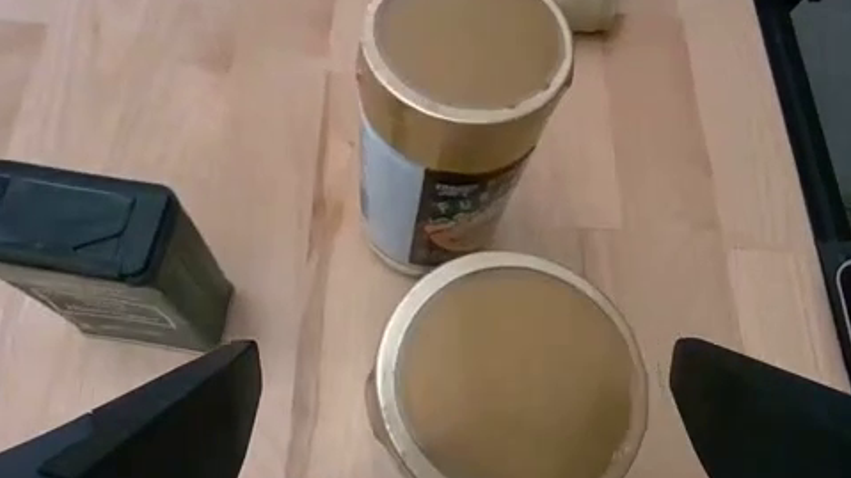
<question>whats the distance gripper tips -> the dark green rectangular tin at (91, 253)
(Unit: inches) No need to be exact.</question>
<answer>4 in.</answer>
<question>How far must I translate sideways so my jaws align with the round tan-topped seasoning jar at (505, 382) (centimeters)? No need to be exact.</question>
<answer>Right: 1 cm.</answer>
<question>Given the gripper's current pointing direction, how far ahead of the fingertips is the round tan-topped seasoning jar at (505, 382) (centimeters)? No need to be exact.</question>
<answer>1 cm.</answer>
